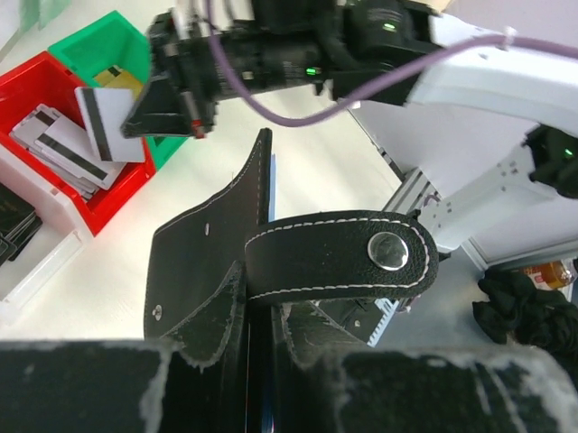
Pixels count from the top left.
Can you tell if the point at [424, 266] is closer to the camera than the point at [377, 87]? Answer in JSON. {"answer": true}
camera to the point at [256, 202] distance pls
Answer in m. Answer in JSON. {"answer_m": 0.146}
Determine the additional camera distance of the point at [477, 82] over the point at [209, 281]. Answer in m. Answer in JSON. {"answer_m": 0.153}
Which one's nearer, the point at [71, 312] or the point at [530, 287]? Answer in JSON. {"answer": "point at [71, 312]"}
